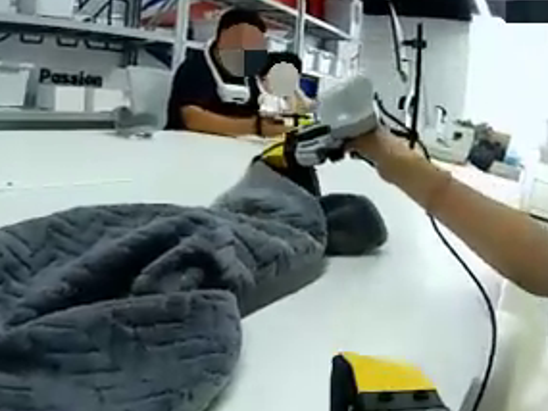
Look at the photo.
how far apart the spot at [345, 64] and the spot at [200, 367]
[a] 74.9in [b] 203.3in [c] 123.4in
[b]
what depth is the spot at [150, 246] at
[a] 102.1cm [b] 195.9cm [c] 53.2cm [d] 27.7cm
[d]
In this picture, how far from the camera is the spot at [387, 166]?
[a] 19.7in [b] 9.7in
[a]
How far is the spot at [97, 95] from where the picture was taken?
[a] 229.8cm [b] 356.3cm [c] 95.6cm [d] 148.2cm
[a]
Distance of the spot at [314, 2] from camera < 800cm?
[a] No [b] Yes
[b]
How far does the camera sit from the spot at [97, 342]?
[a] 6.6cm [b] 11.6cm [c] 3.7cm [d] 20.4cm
[d]
